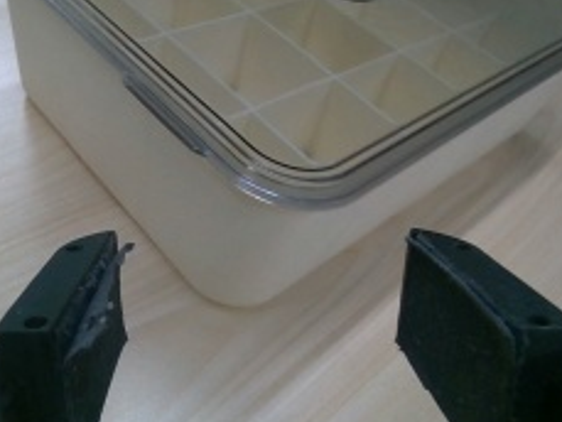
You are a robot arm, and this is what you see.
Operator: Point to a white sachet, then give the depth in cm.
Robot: This image doesn't seem to have a white sachet in it.
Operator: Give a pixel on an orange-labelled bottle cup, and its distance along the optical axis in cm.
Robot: I can't spot any orange-labelled bottle cup.
Operator: Tell me how far into the scene the box wall @ 182,187 sits, measured from the camera.
Robot: 18.8 cm.
Operator: depth from camera for pixel 379,236
Robot: 27.9 cm.
Operator: Camera distance of pixel 163,106?
Robot: 16.9 cm.
